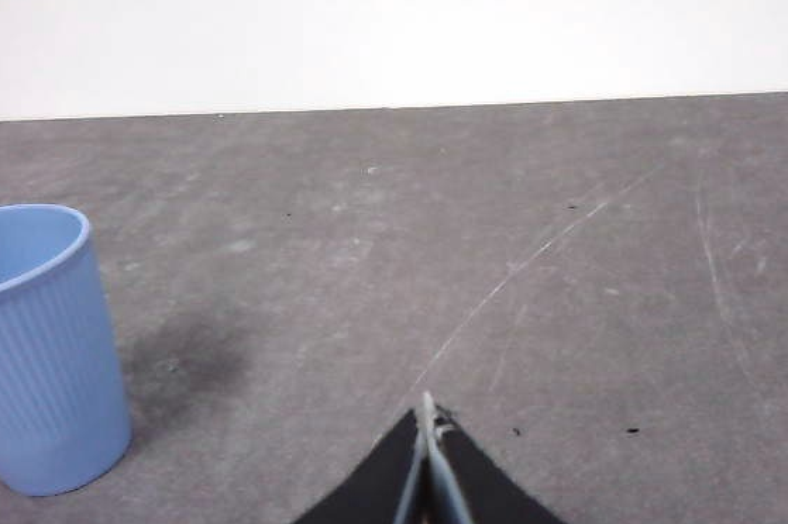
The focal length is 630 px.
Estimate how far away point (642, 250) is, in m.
0.422
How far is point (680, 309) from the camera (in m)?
0.364
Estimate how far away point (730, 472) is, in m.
0.266
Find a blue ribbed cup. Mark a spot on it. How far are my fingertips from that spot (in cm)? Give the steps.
Where the fingertips would meet: pixel (426, 424), depth ≈ 13.4 cm
Blue ribbed cup: pixel (47, 420), depth ≈ 24.6 cm
Ahead = object depth - fingertip depth = 24.6 - 13.4 = 11.2 cm
Right of the fingertips ≈ -14.6 cm
Down from the fingertips ≈ 2.0 cm
Distance = √(ahead² + right² + down²) = √(11.2² + (-14.6)² + 2.0²) = 18.5 cm
